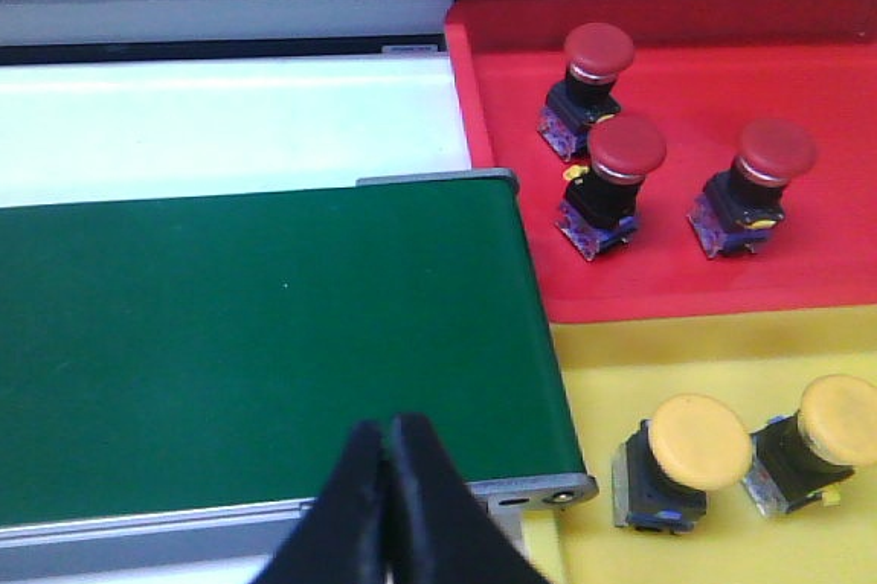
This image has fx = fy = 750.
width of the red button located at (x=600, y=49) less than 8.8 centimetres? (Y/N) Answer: Y.
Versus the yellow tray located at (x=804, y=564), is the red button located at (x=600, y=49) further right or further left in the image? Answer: Left.
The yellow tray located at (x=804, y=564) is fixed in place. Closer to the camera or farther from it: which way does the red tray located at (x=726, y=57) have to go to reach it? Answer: Closer.
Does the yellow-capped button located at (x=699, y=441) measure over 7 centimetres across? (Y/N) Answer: N.
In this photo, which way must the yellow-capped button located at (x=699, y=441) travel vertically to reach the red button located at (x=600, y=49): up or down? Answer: Up.
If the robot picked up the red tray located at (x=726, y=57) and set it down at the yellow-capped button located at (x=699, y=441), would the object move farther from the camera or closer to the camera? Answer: Closer.
